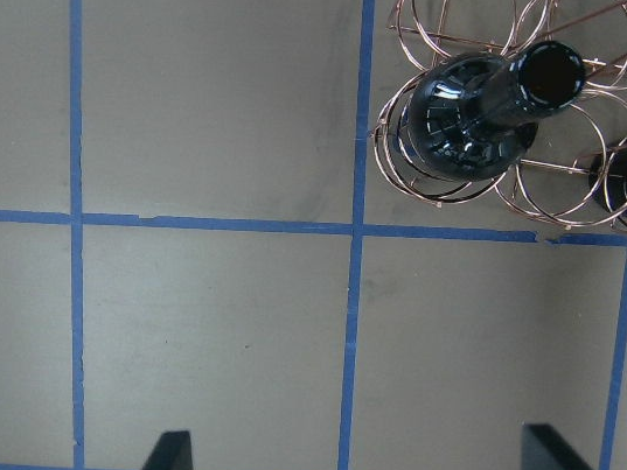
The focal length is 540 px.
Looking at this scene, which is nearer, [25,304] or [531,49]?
[531,49]

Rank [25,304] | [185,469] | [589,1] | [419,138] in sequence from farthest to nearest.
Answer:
[25,304]
[589,1]
[419,138]
[185,469]

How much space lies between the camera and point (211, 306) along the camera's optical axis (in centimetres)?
47.9

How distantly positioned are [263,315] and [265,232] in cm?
7.4

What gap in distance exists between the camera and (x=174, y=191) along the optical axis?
46.7 centimetres

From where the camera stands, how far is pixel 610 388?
1.569ft

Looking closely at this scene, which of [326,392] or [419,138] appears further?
[326,392]

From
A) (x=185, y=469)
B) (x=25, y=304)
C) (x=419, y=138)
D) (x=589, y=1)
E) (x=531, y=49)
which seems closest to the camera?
(x=185, y=469)

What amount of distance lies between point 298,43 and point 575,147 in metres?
0.248

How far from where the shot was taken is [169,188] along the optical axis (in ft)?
1.530

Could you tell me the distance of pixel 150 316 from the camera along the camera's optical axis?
0.481 m

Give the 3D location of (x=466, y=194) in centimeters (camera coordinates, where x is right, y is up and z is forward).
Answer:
(13.0, 3.5, 45.9)

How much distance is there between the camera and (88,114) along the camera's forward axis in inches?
18.12

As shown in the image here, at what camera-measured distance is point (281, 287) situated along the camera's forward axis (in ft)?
1.558

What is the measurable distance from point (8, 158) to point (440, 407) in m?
0.439

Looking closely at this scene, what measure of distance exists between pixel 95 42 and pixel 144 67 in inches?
1.79

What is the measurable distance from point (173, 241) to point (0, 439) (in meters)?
0.251

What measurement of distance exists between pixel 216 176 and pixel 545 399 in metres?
0.353

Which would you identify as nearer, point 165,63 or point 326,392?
point 165,63

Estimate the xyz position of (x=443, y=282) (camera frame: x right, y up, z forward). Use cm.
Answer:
(11.3, -4.2, 47.0)

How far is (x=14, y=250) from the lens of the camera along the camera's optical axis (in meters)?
0.477

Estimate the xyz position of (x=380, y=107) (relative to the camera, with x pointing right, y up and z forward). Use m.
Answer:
(0.056, 0.107, 0.453)

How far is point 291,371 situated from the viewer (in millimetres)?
484
